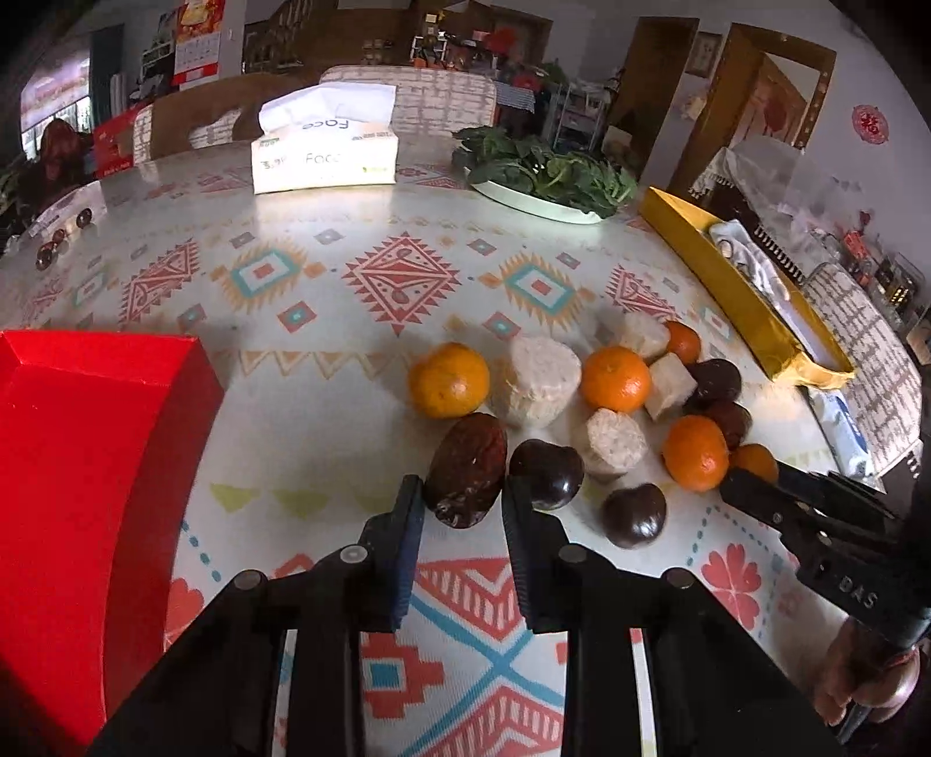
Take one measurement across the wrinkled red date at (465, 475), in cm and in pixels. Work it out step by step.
Physical size ≈ 4.1 cm
Opposite edges: (447, 525), (489, 414)
Size in the image = √((489 - 447)² + (525 - 414)²) = 119 px
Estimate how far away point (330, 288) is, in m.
0.19
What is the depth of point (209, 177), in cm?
29.2
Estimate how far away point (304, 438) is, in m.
0.13
